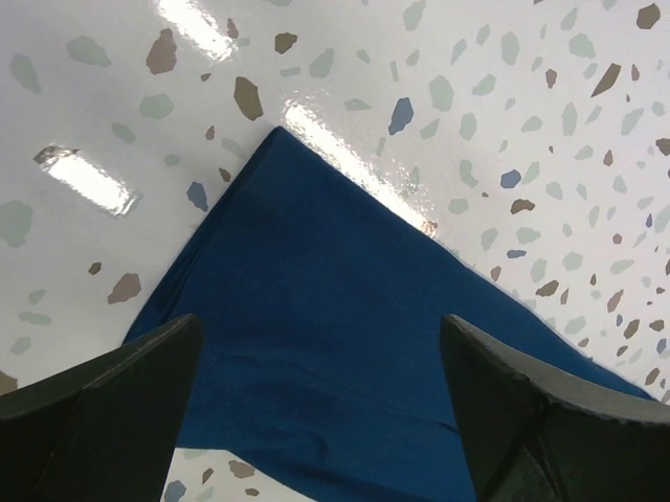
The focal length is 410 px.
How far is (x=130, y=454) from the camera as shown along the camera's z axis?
96mm

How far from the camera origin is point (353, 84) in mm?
216

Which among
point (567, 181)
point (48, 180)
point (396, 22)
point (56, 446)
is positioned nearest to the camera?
point (56, 446)

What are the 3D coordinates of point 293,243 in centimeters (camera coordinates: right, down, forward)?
(-2.7, -0.6, 23.1)

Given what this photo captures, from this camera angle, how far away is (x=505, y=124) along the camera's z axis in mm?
251

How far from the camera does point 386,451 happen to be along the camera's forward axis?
29.3 cm

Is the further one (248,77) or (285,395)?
(285,395)

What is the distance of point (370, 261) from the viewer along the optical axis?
249mm

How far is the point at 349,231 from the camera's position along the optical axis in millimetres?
239

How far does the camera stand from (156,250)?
0.696ft

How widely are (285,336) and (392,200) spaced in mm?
103

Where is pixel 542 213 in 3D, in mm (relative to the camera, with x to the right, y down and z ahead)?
(139, -28, 280)

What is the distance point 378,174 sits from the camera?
236 millimetres

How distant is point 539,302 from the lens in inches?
12.00

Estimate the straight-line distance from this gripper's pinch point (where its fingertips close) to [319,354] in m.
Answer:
0.11

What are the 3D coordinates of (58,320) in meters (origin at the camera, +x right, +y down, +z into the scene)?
(-0.146, 0.034, 0.208)

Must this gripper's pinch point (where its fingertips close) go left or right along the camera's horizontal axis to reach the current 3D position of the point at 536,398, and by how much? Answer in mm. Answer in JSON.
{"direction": "right", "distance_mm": 45}

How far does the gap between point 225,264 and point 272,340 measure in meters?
0.05

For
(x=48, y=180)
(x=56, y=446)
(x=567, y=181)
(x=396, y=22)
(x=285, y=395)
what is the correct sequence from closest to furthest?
(x=56, y=446) → (x=48, y=180) → (x=396, y=22) → (x=285, y=395) → (x=567, y=181)

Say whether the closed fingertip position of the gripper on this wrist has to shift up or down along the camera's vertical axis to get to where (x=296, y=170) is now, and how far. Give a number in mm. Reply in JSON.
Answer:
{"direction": "up", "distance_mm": 69}

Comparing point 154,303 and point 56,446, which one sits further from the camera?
point 154,303

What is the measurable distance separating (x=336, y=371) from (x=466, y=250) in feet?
0.38

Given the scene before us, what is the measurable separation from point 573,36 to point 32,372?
1.189ft

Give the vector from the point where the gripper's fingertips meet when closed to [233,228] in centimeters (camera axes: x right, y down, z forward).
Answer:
(-4.9, -3.8, 7.0)

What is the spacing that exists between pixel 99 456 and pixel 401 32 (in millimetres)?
223

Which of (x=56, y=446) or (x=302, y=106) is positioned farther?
(x=302, y=106)
